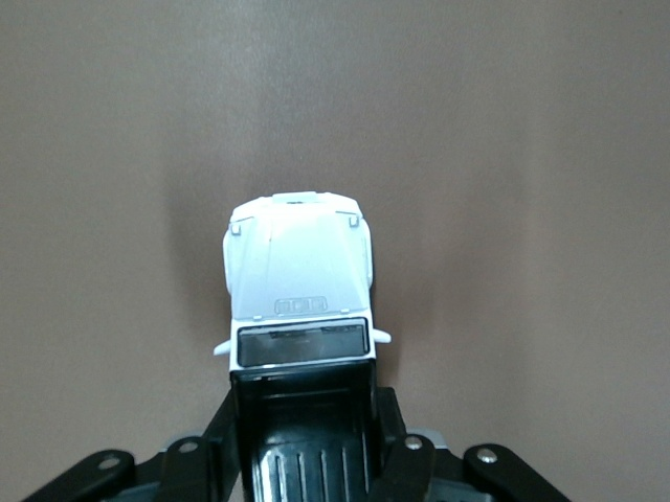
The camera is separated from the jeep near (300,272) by 13.2 cm.
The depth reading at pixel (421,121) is 16.0 cm.
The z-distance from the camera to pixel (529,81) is 16.0 cm.
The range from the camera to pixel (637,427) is 17.9 cm.
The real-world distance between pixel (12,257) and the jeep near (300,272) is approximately 11.9 cm.
